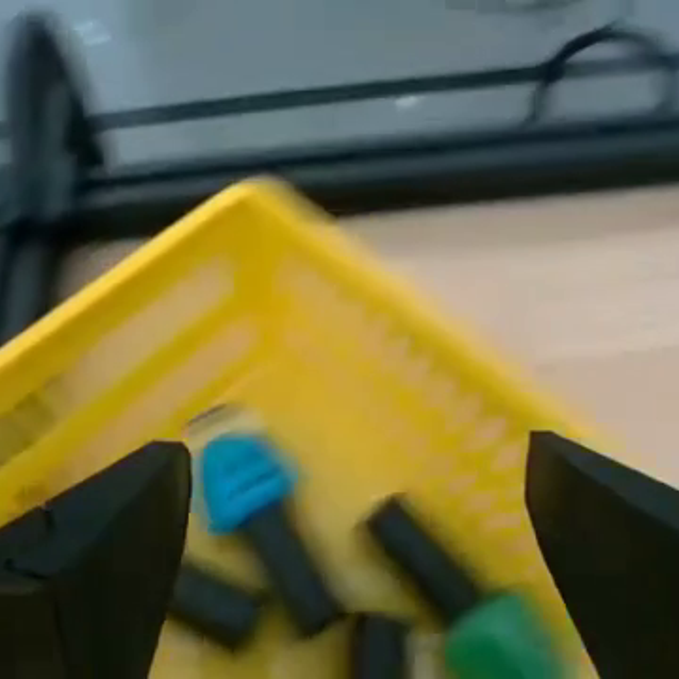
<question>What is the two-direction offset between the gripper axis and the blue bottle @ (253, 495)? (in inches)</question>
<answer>0.9 in to the left; 1.3 in down</answer>
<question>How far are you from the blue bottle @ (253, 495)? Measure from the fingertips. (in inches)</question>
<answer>about 2.1 in</answer>
